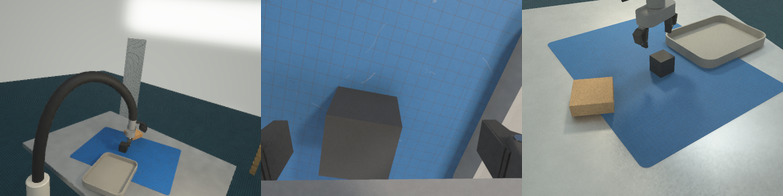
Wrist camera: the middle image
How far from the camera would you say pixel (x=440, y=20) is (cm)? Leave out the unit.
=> 15.4
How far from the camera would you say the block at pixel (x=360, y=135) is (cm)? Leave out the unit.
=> 13.6
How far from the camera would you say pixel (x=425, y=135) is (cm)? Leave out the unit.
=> 19.0
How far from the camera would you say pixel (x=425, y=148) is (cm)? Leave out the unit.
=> 19.5
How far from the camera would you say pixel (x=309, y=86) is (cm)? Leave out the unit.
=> 16.8
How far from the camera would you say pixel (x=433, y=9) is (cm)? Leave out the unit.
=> 15.1
